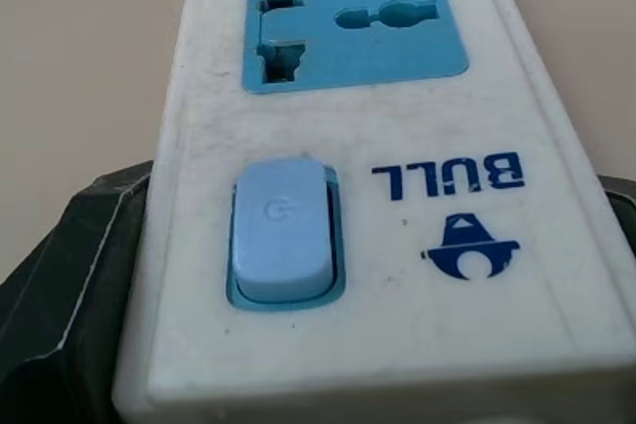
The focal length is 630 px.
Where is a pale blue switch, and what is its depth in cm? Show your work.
Pixel: (282, 258)
Edge pixels: (233, 235), (329, 226)
Apparent size = √((329 - 233)² + (235 - 226)²) = 96 px
Physical size ≈ 1.0 cm
Depth = focal length × physical size / apparent size = 630 × 1.0 / 96 = 6.6 cm
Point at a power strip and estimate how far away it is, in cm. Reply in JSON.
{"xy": [386, 260], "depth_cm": 6.7}
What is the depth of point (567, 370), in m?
0.060
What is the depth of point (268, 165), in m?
0.074
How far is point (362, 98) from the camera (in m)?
0.085
